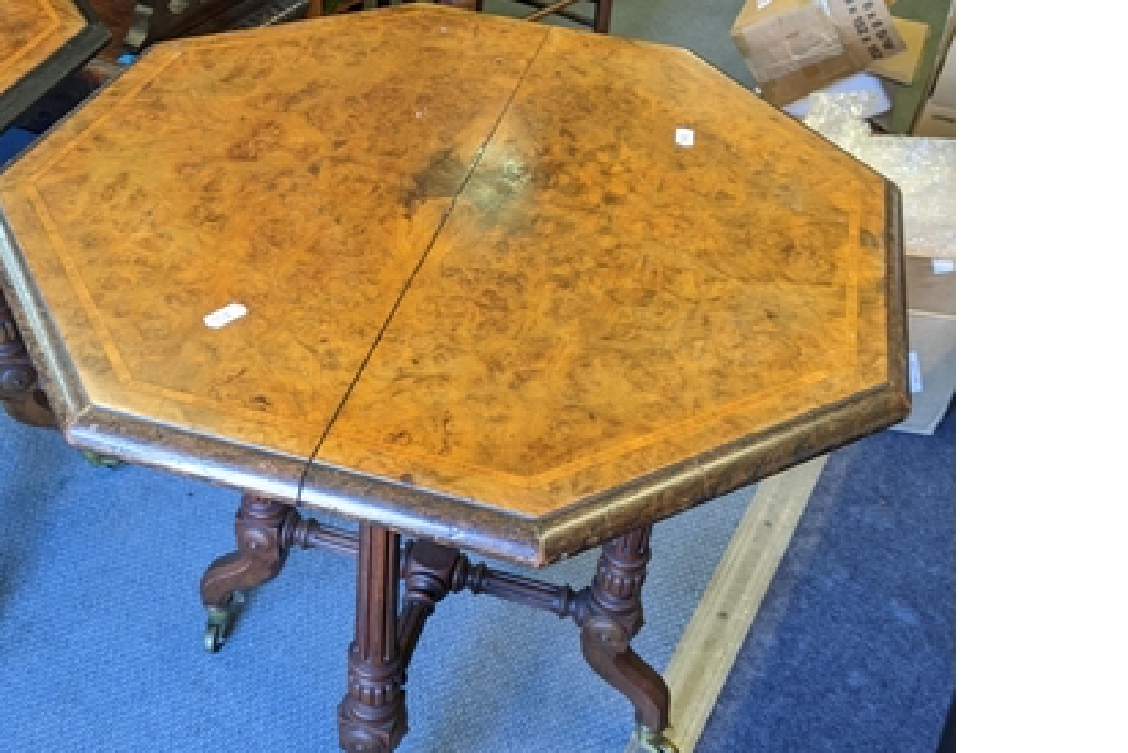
<question>the depth at the cardboard box @ (830, 17), in m? Leave out the unit.</question>
<answer>2.54</answer>
<question>Depth to the table base @ (398, 636), please. Measure in m. Leave out the unit.</question>
<answer>1.68</answer>
